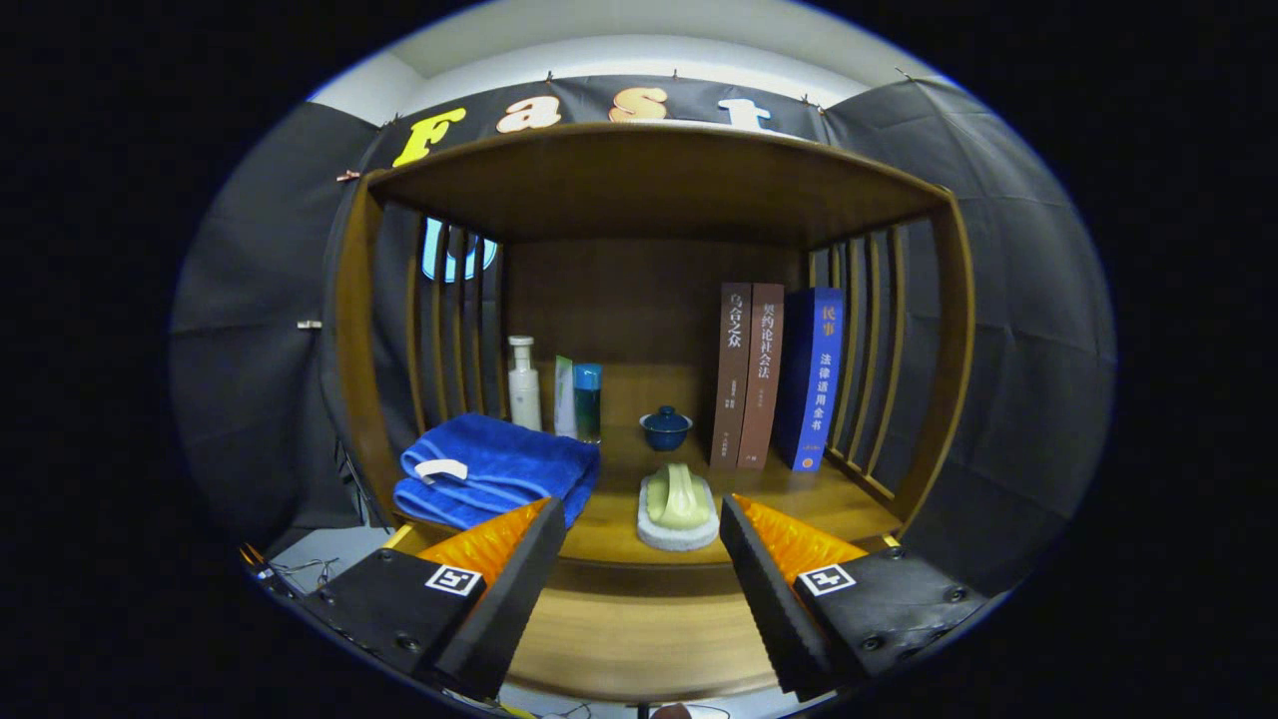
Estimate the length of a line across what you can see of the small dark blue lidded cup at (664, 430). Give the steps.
Physical span ≈ 7.2 cm
Edges: (645, 441), (688, 417)
Span in the image = sqrt((688 - 645)^2 + (441 - 417)^2) = 49 px
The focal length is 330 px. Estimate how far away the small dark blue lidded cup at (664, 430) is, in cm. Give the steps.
Distance from the camera = focal length * physical span / span in the image = 330 * 7.2 / 49 = 48.5 cm
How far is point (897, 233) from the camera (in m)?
0.256
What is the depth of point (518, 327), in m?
0.540
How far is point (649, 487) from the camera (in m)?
0.311
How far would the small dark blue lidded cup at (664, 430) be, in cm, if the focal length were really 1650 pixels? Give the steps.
Distance from the camera = focal length * physical span / span in the image = 1650 * 7.2 / 49 = 242.4 cm
